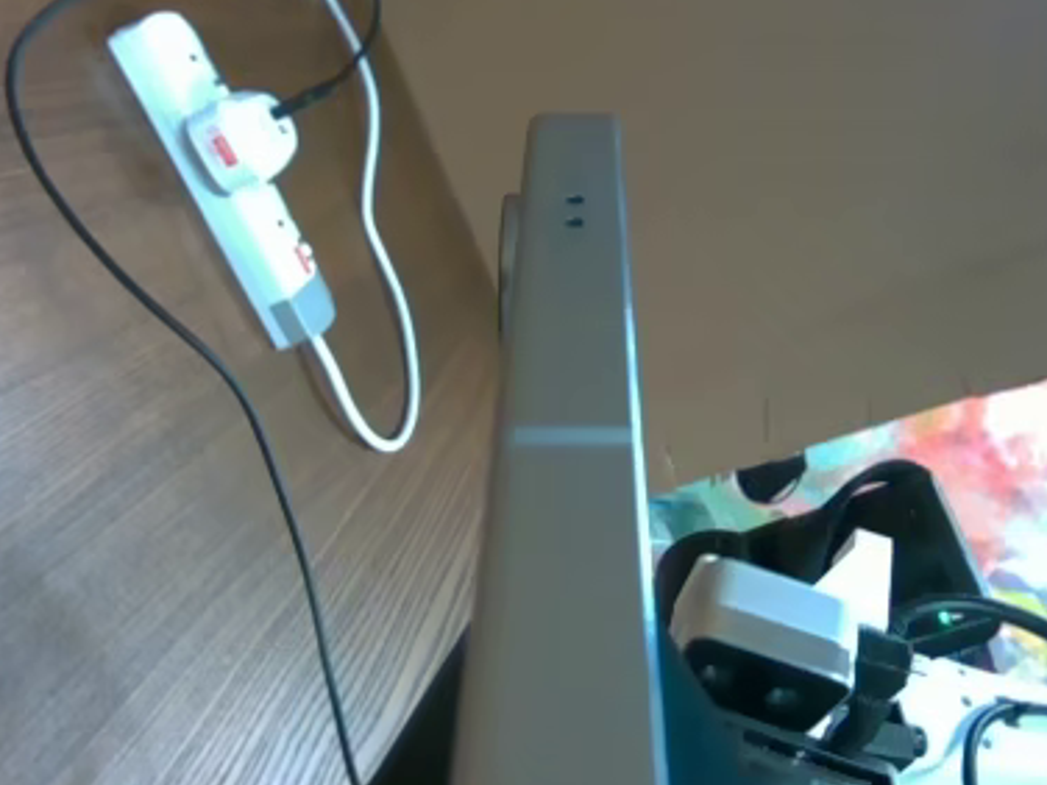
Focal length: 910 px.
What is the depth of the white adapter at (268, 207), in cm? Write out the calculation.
Physical span ≈ 20.1 cm
Opposite edges: (161, 13), (330, 320)
Apparent span = sqrt((330 - 161)^2 + (320 - 13)^2) = 350 px
Depth = focal length * physical span / apparent span = 910 * 20.1 / 350 = 52.3 cm
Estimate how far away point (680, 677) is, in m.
0.08
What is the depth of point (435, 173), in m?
0.90
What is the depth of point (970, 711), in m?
0.38
